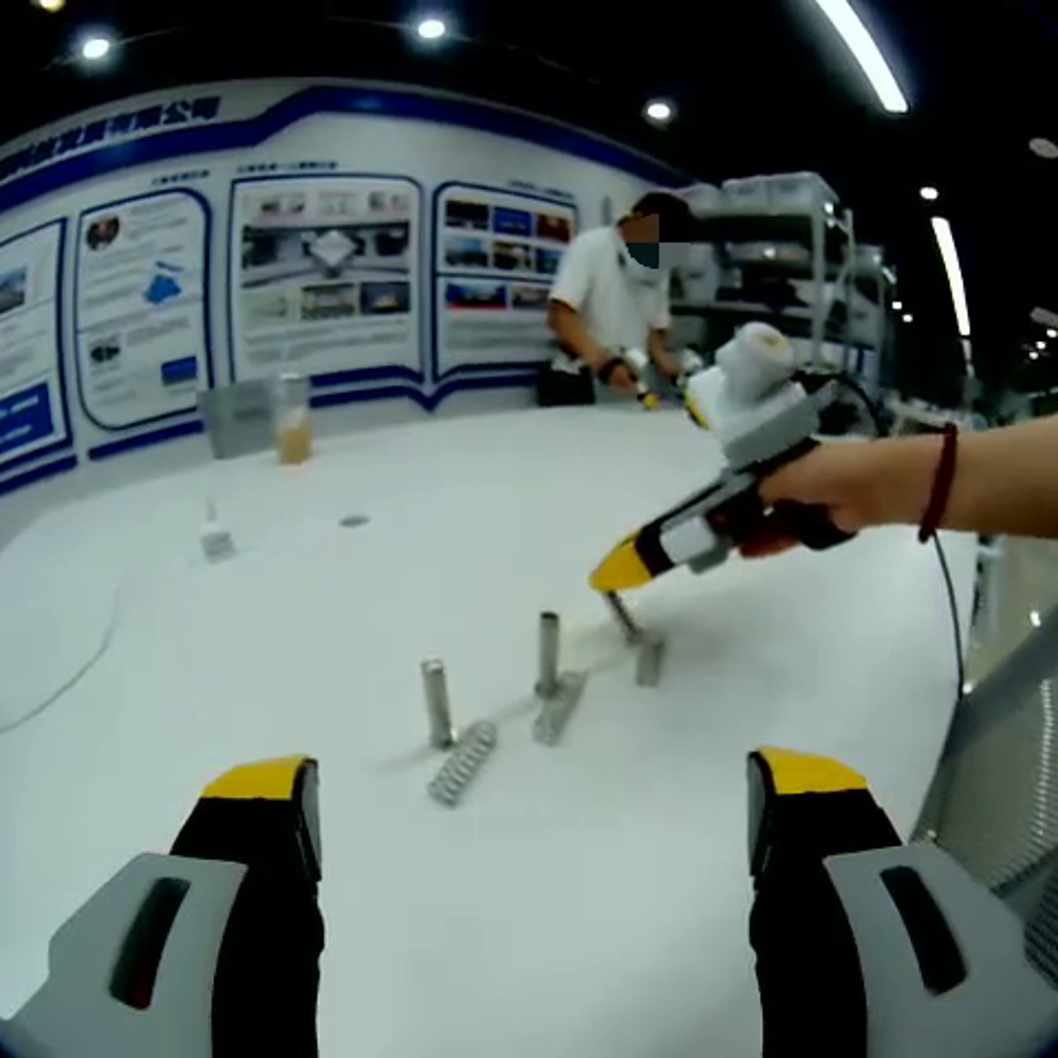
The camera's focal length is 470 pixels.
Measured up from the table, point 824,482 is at 0.145 m.
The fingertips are 0.106 m off the table.
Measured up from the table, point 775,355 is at 0.210 m.
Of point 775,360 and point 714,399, point 714,399 is lower.
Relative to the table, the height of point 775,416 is 0.176 m.
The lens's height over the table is 0.208 m.
